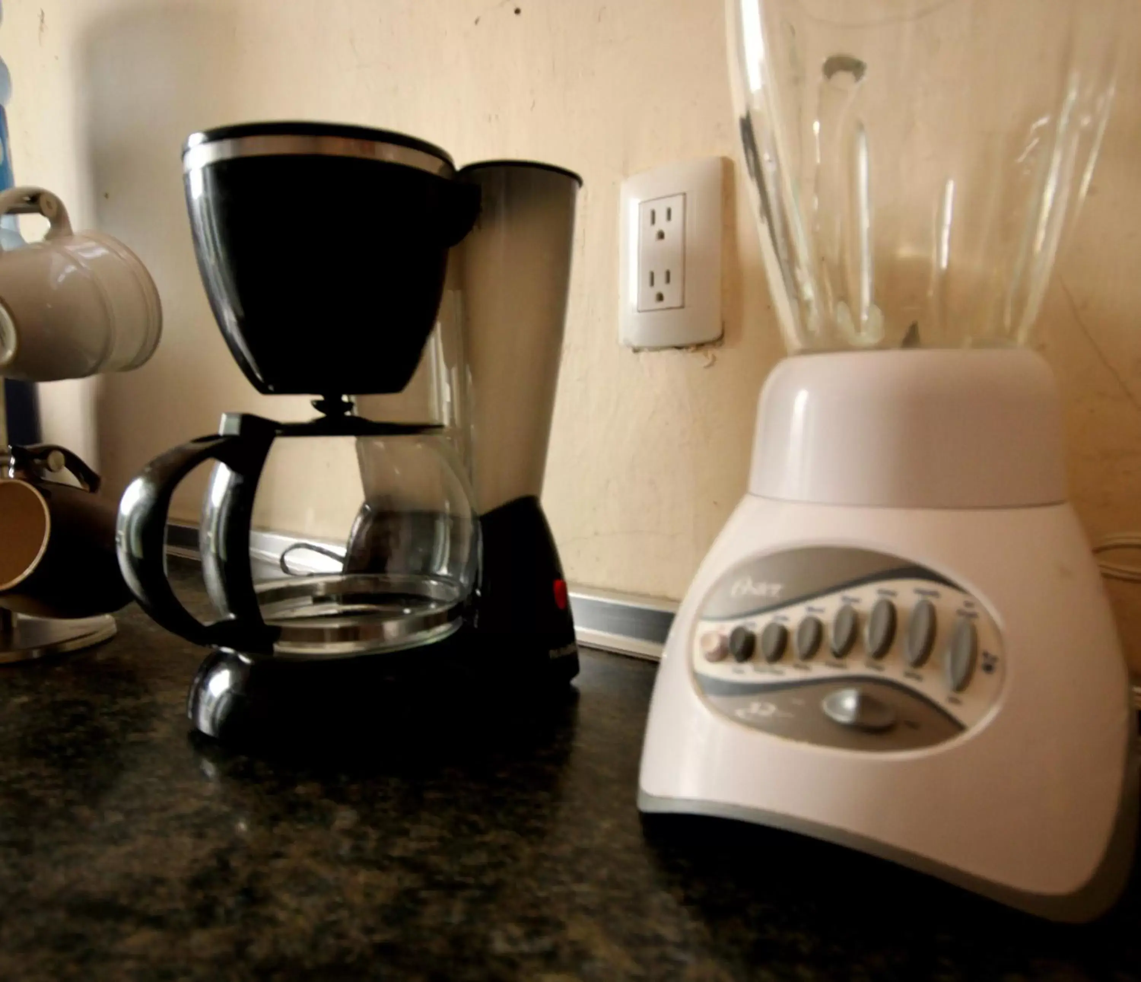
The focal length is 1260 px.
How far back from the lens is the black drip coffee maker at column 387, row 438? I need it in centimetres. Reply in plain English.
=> The range from the camera to the black drip coffee maker at column 387, row 438 is 69.2 cm.
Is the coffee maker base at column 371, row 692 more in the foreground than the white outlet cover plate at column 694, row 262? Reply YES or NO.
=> YES
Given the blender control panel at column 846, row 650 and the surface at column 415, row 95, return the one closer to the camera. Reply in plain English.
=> Of the blender control panel at column 846, row 650 and the surface at column 415, row 95, nearest the camera position is the blender control panel at column 846, row 650.
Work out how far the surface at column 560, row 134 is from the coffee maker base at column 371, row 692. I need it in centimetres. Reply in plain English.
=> The estimated distance from the coffee maker base at column 371, row 692 to the surface at column 560, row 134 is 38.7 cm.
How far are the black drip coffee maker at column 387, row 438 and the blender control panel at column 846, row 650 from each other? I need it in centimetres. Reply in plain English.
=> The 3D distance between the black drip coffee maker at column 387, row 438 and the blender control panel at column 846, row 650 comes to 30.3 cm.
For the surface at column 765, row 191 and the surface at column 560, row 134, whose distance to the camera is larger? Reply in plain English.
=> In this photo, of the surface at column 765, row 191 and the surface at column 560, row 134, the more distant one is the surface at column 560, row 134.
